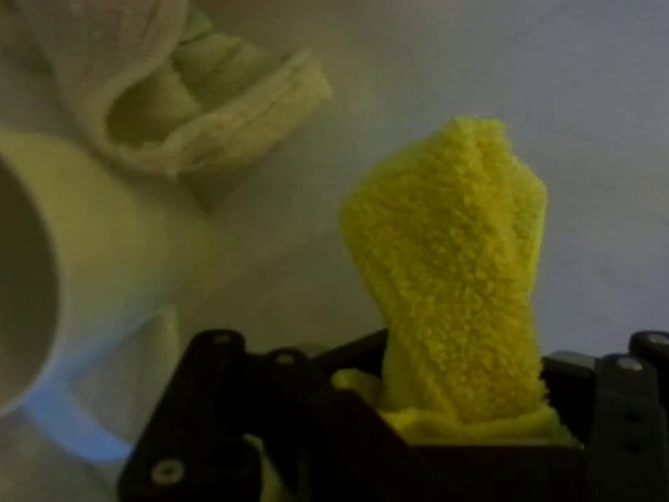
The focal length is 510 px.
- Determine whether pixel (x=396, y=244) is positioned at a distance of less than 7 centimetres from the camera.
Options: Yes | No
- No
- In terms of distance to the camera, which is greater: pixel (x=226, y=139) or pixel (x=177, y=401)?
Options: pixel (x=177, y=401) | pixel (x=226, y=139)
- pixel (x=226, y=139)
- Give me the depth of pixel (x=330, y=83).
Options: 169.5 centimetres | 20.3 centimetres | 83.5 centimetres | 41.1 centimetres
- 20.3 centimetres
- does the camera sit more than 8.7 centimetres from pixel (x=344, y=133)
Options: Yes | No
- Yes
- What's the distance to pixel (x=28, y=251) from the camera position?
Options: 24.9 centimetres | 17.6 centimetres
- 17.6 centimetres
- Let me know the depth of pixel (x=333, y=337).
Options: 21.7 centimetres | 12.2 centimetres | 38.5 centimetres | 68.4 centimetres
- 21.7 centimetres
- Between pixel (x=333, y=337) and pixel (x=28, y=251), how far is it?
Options: 12.0 centimetres | 25.1 centimetres | 52.4 centimetres | 5.7 centimetres
- 12.0 centimetres
